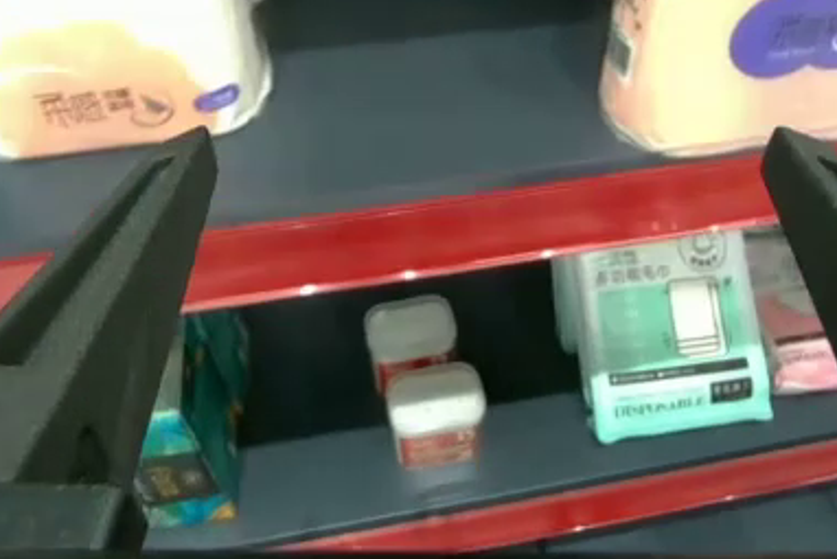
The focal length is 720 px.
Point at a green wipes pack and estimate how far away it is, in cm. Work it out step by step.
Pixel: (671, 354)
Edge pixels: (578, 353), (757, 323)
Size in the image = √((757 − 578)² + (353 − 323)²) = 181 px
Real size ≈ 17.8 cm
Depth = focal length × real size / size in the image = 720 × 17.8 / 181 = 70.8 cm
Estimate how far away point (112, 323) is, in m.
0.09
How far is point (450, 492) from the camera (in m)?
0.64
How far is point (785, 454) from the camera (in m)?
0.68
